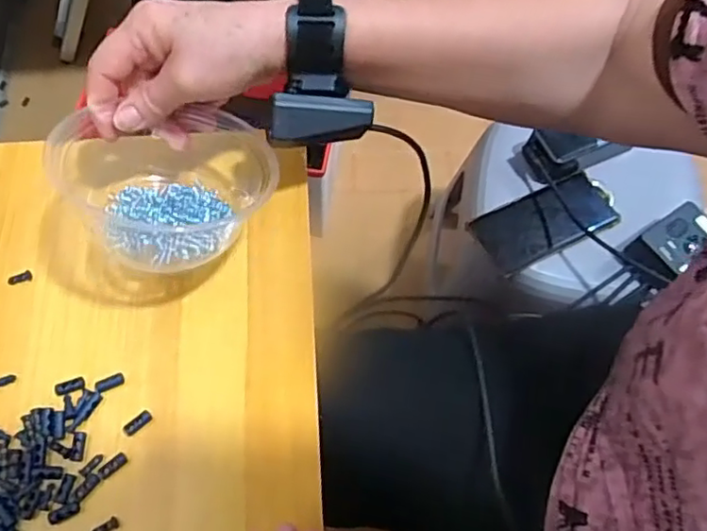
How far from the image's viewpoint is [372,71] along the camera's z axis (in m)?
0.389

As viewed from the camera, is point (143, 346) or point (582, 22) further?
point (143, 346)

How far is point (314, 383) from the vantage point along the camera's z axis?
41.1 centimetres

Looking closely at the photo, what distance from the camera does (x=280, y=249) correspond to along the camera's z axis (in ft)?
1.437

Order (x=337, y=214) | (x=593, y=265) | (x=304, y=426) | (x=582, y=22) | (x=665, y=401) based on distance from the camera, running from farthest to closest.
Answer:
1. (x=337, y=214)
2. (x=593, y=265)
3. (x=304, y=426)
4. (x=582, y=22)
5. (x=665, y=401)

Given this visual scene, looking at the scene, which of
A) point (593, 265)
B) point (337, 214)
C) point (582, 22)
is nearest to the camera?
point (582, 22)

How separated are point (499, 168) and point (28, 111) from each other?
33.94 inches

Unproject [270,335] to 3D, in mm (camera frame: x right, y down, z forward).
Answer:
(-60, 50, 419)

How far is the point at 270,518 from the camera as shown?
14.37 inches

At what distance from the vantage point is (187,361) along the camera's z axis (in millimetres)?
406

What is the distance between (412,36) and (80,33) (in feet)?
3.081

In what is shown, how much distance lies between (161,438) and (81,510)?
2.48 inches

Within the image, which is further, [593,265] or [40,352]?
[593,265]

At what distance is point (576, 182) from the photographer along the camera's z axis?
0.692 metres

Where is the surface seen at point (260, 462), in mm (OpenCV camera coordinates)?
(-60, 128, 381)

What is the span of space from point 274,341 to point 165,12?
0.738 feet

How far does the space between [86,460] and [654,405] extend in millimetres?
335

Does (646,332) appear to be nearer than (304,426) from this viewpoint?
Yes

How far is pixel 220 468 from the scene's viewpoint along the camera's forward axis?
377 mm

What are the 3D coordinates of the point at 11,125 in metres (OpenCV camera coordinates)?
(-0.640, -0.263, 1.067)

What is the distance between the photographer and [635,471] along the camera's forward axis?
0.347m

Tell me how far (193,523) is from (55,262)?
8.40 inches

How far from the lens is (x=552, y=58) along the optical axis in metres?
0.368
